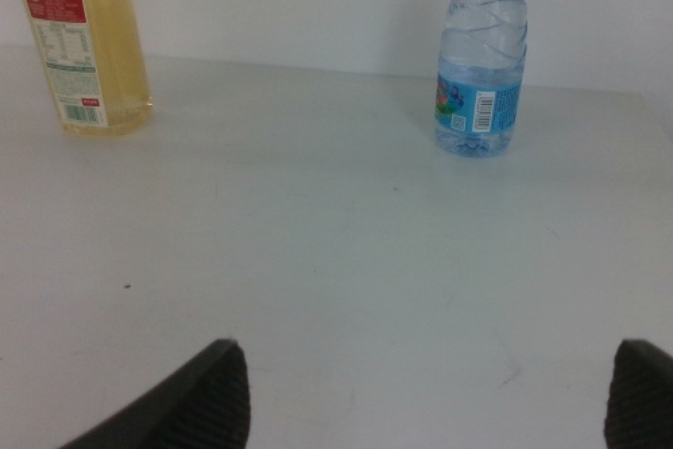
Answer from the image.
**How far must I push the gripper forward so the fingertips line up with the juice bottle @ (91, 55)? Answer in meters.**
Approximately 0.349 meters.

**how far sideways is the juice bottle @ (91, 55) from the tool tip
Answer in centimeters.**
22.9 centimeters left, more or less.

